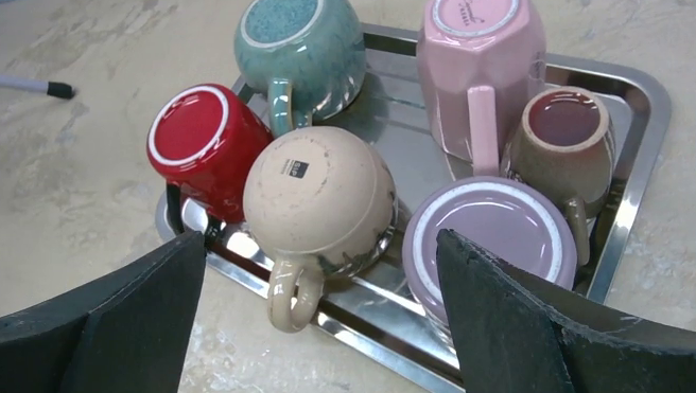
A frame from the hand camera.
Query: From the camera's point of view, is the beige mug located at (319,195) or the steel tray located at (646,105) farther away?
(A) the steel tray
(B) the beige mug
Result: A
Query: How far does the red mug located at (205,142) lie from the point of view of this shot?
(A) 31.9 cm
(B) 262.0 cm
(C) 64.4 cm
(D) 129.9 cm
Result: A
Query: Compute the depth of pixel (22,302) in camera coordinates.
(A) 42.6 cm
(B) 27.1 cm
Result: A
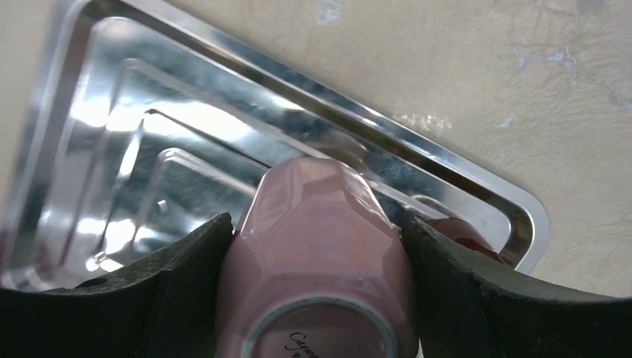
Query: From the camera's point of view, is the metal tray located at (112,98) or pixel (432,316) farther away?
(A) pixel (432,316)
(B) the metal tray located at (112,98)
Result: B
Query: How far does the pink mug located at (313,216) lie from the point of view of this shot?
(A) 6.0 cm
(B) 11.7 cm
(C) 3.1 cm
(D) 22.8 cm
Result: B
Query: Compute the depth of pixel (166,286) in camera coordinates.
(A) 8.2 cm
(B) 12.2 cm
Result: A
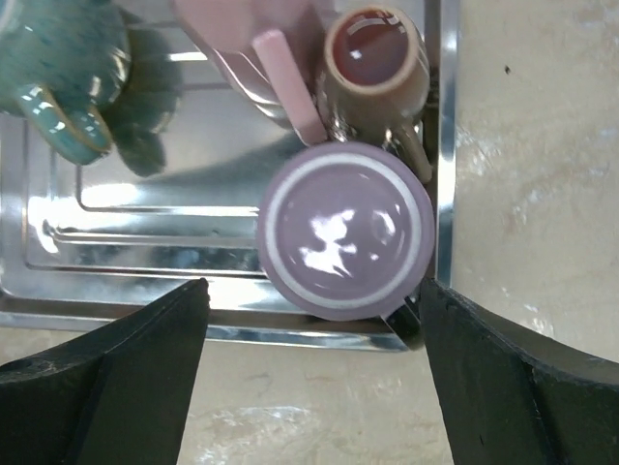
Query: From the camera's point of view, is the upright brown mug located at (375,58) or pixel (539,399) farther away?
(A) pixel (539,399)
(B) the upright brown mug located at (375,58)
Result: B
Query: How far does the purple mug located at (345,228) lie from the point of view of this shot?
(A) 11.6 cm
(B) 18.8 cm
Result: B
Query: Compute the depth of pixel (158,289) in camera coordinates.
(A) 62.1 cm
(B) 29.8 cm
Result: B
